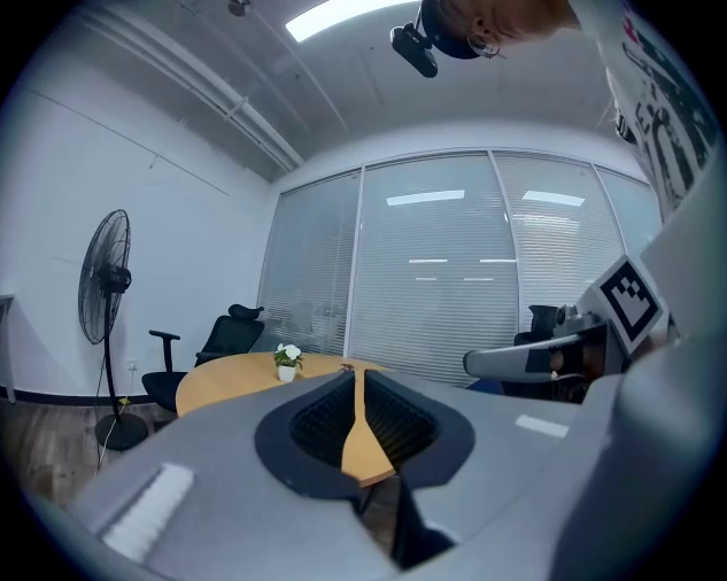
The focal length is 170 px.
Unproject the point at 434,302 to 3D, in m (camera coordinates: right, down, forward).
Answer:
(0.457, 0.078, 1.067)

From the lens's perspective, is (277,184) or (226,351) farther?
(277,184)

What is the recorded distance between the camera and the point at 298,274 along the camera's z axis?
151.5cm

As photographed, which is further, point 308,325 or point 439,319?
point 308,325

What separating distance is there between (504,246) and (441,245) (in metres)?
0.432

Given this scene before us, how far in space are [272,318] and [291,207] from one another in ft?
3.987

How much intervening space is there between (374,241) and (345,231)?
0.982 feet

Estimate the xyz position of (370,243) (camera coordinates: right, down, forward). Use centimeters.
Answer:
(5.3, -35.7, 129.7)

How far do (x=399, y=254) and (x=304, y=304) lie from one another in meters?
0.876

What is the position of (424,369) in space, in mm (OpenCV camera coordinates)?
(387, 502, 1018)

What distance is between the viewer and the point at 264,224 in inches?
71.81

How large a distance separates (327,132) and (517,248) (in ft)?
8.140

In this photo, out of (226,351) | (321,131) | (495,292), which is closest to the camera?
(495,292)

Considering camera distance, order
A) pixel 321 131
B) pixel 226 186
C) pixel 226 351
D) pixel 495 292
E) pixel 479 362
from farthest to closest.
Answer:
pixel 321 131 → pixel 226 186 → pixel 226 351 → pixel 495 292 → pixel 479 362

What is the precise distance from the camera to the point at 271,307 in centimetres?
158.1

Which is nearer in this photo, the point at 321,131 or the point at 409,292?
the point at 409,292

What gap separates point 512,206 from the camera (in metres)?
0.936

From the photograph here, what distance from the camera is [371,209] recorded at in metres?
1.343

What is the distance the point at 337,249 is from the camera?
1.405 m

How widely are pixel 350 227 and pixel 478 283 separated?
1044 millimetres

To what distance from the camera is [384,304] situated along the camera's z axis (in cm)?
118.5

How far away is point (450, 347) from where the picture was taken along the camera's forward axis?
0.985m

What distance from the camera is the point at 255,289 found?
5.520 ft
